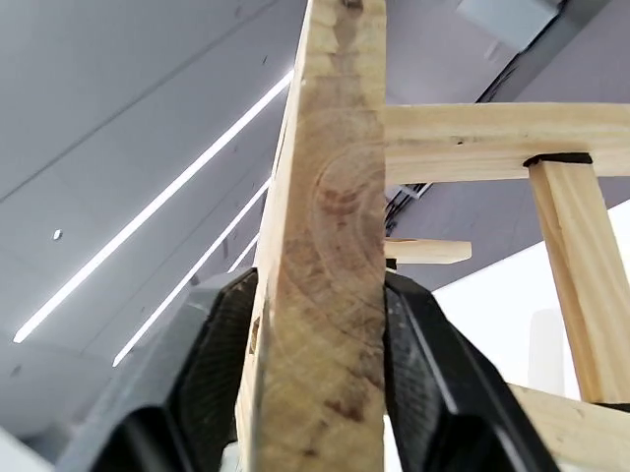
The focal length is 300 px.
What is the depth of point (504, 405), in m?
0.05
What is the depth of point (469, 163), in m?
0.15
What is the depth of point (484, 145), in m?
0.14
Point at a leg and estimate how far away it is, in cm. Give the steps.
Position in the image: (581, 285)
Endpoints: (559, 154), (620, 401)
Size in pixels = sqrt((620 - 559)^2 + (401 - 154)^2) = 254 px
Physical size: about 11.2 cm
Distance = focal length * physical size / size in pixels = 300 * 11.2 / 254 = 13.2 cm
